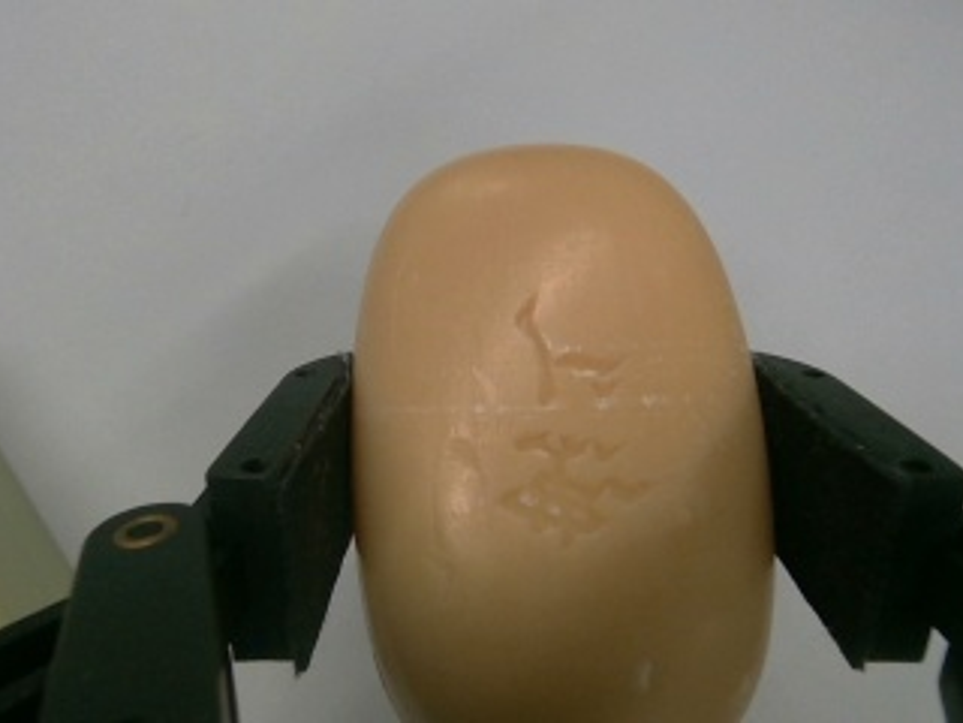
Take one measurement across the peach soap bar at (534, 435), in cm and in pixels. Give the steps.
Actual size ≈ 5.0 cm
Edge pixels: (356, 435), (762, 435)
Size in pixels = 762 - 356 = 406 px
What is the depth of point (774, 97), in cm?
19.7
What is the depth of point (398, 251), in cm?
8.6
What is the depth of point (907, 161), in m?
0.188
